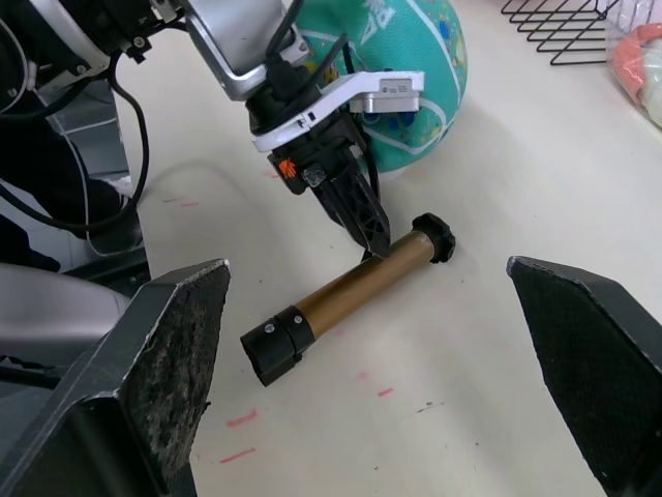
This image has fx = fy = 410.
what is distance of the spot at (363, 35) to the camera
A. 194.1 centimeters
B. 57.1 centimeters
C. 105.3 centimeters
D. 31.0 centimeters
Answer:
D.
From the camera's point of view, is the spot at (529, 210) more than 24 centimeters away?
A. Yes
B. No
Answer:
A.
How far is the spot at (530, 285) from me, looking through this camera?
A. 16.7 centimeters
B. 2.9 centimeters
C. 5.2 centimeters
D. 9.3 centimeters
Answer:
D.
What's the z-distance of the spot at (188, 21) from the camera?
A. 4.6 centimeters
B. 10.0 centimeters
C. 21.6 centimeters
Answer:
C.
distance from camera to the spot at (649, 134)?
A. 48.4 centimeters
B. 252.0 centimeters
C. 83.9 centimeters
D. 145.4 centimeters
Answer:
A.
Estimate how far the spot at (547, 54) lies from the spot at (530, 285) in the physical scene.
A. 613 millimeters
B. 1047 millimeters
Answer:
A.
